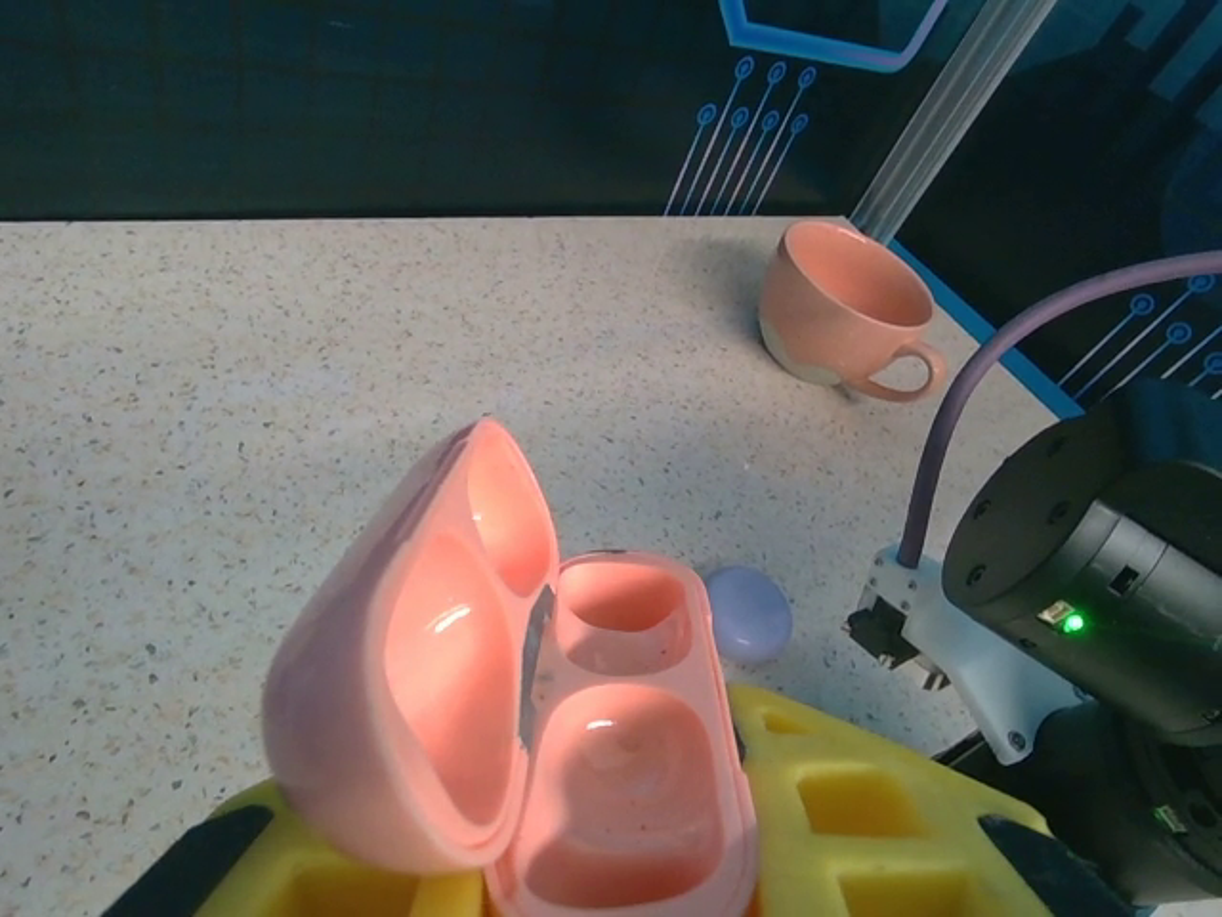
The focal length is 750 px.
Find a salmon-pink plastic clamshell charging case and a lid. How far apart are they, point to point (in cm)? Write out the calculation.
Salmon-pink plastic clamshell charging case: pixel (503, 707), depth ~ 7.1 cm
Lid: pixel (396, 702), depth ~ 5.6 cm
Difference in the image plane ~ 0.8 cm
Depth difference = 7.1 - 5.6 = 1.5 cm
Straight-line distance = sqrt(difference in the image plane**2 + depth difference**2) = sqrt(0.8**2 + 1.5**2) = 1.7 cm
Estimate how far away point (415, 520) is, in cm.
7.0
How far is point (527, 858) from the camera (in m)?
0.063
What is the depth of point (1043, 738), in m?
0.231
